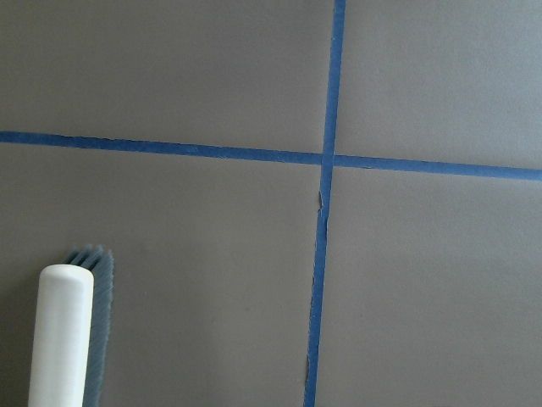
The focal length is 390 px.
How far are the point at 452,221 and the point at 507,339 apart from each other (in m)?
0.124

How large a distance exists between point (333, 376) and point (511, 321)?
17.4cm

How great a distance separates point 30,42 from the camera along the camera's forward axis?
0.330m

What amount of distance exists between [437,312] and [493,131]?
0.172 meters

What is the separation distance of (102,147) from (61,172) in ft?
0.136

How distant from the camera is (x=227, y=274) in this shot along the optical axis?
0.348 metres

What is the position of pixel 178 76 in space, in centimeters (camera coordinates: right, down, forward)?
(-8.1, -10.8, 33.8)

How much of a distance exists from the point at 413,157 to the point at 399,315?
0.474 ft

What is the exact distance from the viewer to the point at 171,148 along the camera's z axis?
34.1 centimetres

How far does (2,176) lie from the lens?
0.334m

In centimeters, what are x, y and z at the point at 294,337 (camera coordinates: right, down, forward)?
(2.0, 12.2, 35.4)

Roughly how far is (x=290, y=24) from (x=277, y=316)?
258 millimetres

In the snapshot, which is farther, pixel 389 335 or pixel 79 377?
pixel 389 335

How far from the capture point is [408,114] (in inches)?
13.78

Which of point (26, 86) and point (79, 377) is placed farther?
point (26, 86)

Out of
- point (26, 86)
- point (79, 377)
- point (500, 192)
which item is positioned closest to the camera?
point (79, 377)

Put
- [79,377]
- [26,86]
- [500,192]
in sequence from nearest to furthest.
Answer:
[79,377], [26,86], [500,192]

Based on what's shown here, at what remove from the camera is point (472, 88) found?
13.86 inches

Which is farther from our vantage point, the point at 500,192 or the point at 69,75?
the point at 500,192

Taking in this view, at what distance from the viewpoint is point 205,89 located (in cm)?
34.0

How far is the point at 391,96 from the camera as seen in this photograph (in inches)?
13.72

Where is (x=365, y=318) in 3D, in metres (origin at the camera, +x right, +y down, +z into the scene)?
(0.085, 0.106, 0.356)

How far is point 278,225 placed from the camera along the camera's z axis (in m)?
0.348
